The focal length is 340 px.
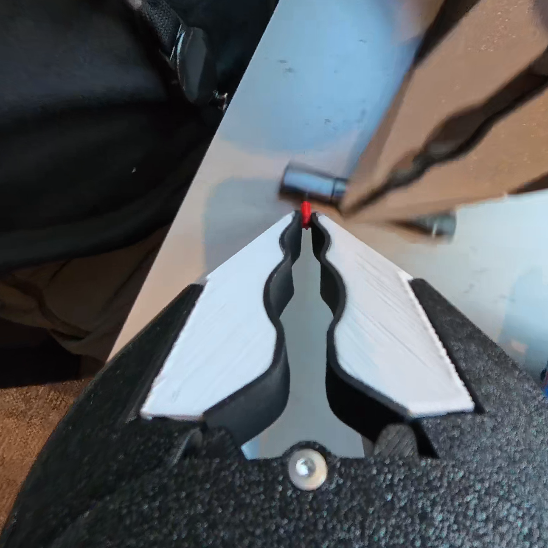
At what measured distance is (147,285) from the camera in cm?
15.6

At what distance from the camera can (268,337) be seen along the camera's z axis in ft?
0.264

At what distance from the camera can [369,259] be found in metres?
0.103

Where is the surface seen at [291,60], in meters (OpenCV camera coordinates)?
(0.010, -0.109, 0.166)

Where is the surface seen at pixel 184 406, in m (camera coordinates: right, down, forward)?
(-0.016, 0.025, 0.069)

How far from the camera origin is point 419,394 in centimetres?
6.6

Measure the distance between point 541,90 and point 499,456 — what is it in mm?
109

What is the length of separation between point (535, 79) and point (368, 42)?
3.64 inches

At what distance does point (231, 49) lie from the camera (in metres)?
0.175

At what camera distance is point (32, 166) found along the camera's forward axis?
5.24 inches

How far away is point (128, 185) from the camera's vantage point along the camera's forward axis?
0.564 ft

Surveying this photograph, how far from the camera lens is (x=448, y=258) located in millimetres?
165

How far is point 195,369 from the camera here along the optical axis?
0.245 ft

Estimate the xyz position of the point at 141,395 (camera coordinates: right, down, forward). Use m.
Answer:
(-0.025, 0.023, 0.071)
